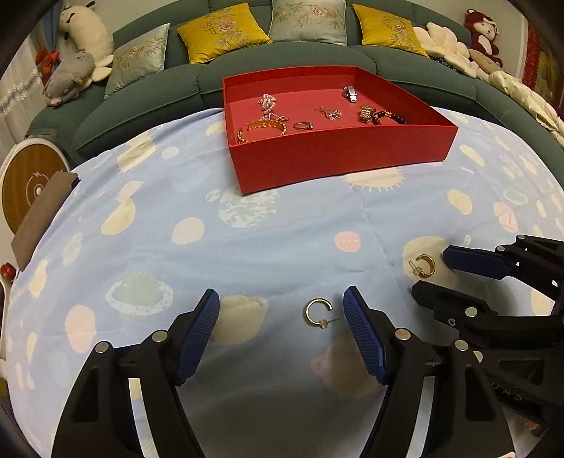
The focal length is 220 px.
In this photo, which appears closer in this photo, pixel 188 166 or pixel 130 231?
pixel 130 231

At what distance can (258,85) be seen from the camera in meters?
0.295

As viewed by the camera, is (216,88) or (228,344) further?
(216,88)

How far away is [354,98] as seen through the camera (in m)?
0.284

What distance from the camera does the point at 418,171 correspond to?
189 millimetres

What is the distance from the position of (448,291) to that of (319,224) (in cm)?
10.2

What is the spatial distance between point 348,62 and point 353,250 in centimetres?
86.4

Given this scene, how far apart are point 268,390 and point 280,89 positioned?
0.395m

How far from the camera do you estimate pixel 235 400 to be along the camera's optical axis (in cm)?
9.7

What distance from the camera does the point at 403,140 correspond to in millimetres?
166

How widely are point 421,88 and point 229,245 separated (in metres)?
1.046

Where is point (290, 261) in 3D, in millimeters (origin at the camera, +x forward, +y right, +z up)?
(147, 5, -16)

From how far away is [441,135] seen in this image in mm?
165

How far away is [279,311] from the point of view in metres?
0.128

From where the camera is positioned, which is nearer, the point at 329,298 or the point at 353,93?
the point at 329,298

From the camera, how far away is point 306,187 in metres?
0.183

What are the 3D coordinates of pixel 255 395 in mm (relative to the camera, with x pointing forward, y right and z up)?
(99, -16, -90)

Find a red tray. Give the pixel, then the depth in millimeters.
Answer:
(339, 154), 168 millimeters

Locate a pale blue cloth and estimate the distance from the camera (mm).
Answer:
(282, 242), 155 mm

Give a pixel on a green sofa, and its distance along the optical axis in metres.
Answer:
[147, 116], 0.643 metres
